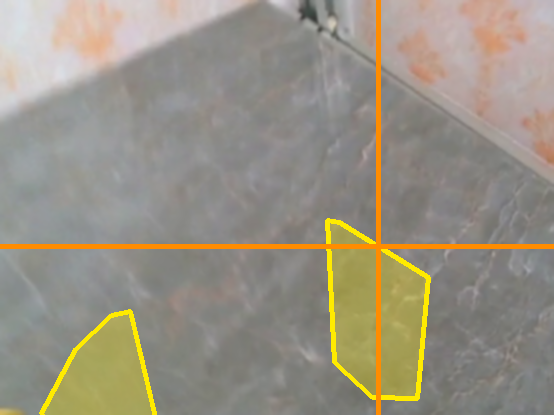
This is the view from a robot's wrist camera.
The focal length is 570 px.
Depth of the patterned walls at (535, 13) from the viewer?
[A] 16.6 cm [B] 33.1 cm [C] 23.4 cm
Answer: [B] 33.1 cm
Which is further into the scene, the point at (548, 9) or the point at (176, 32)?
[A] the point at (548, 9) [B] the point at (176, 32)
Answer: [B] the point at (176, 32)
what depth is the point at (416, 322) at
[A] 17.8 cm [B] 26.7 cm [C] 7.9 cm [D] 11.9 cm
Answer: [B] 26.7 cm
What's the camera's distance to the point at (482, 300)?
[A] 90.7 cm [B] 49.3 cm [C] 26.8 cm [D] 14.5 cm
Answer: [C] 26.8 cm
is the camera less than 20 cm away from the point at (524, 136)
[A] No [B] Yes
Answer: [A] No
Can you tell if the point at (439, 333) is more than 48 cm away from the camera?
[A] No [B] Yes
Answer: [A] No
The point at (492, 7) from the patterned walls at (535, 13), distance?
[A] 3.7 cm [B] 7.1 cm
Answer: [A] 3.7 cm
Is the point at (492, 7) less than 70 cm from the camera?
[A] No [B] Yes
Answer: [B] Yes
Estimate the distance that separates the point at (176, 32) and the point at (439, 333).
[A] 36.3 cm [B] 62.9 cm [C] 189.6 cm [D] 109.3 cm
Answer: [A] 36.3 cm
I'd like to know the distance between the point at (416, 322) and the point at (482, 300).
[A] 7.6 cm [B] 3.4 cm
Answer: [B] 3.4 cm
